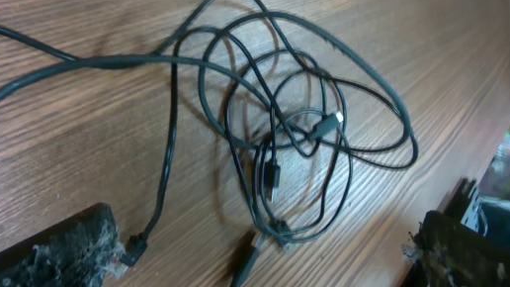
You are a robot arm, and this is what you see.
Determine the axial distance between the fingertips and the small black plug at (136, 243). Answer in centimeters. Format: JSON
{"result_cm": 5.9}
